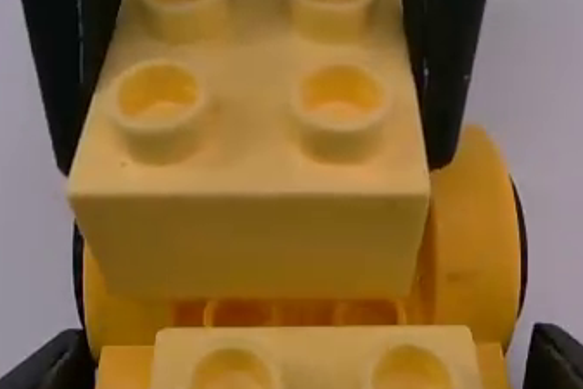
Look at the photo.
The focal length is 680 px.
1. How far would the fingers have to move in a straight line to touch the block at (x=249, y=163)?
0.041 meters
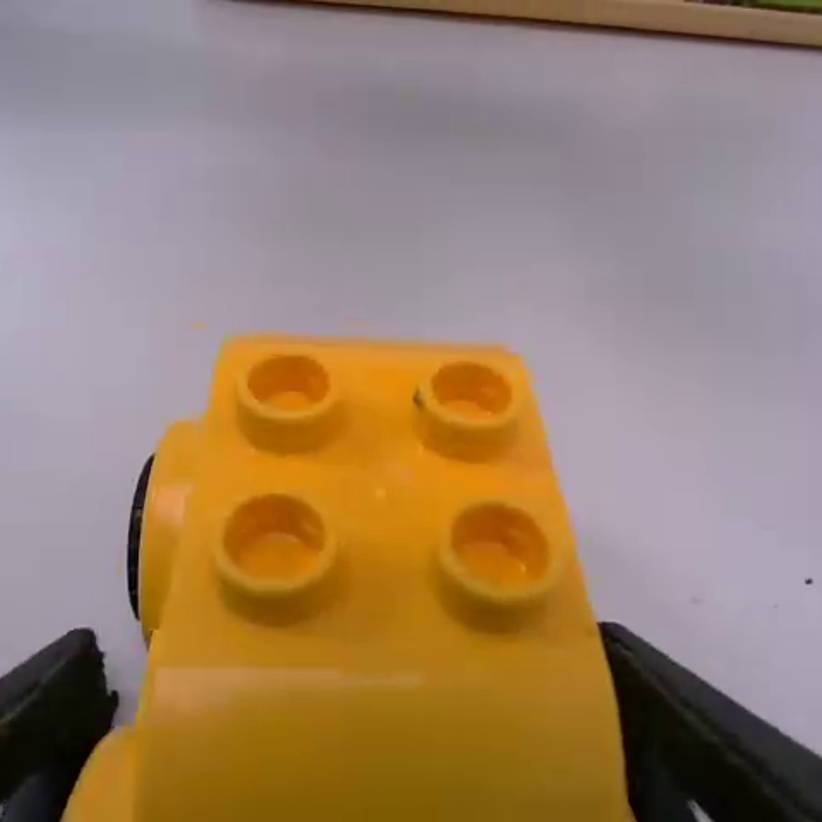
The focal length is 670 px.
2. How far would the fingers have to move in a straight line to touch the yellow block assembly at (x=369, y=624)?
0.034 meters
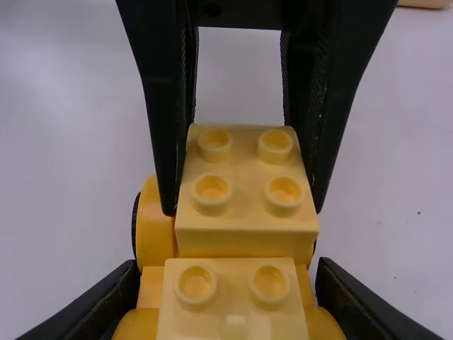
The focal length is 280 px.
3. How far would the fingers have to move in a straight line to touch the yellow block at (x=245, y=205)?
0.036 meters
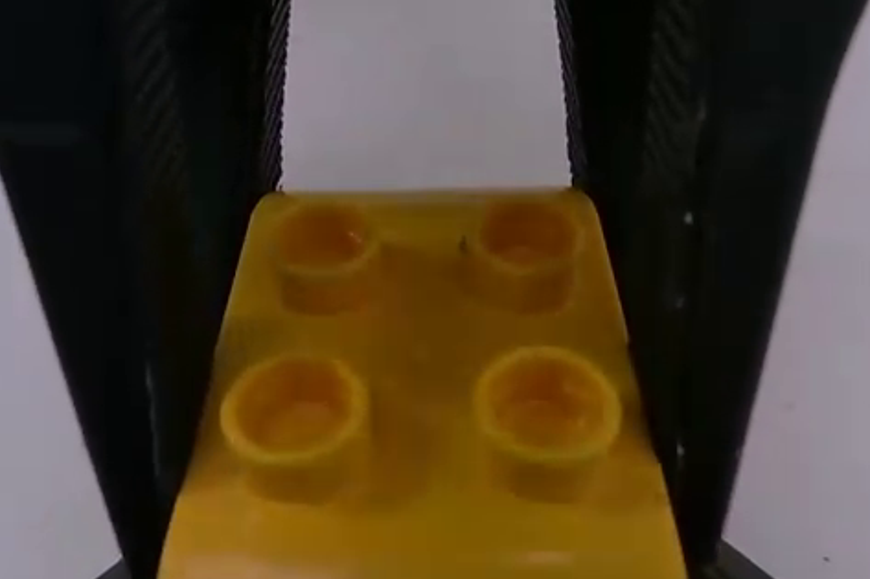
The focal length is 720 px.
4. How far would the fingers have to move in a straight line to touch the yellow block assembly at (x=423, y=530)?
0.044 meters
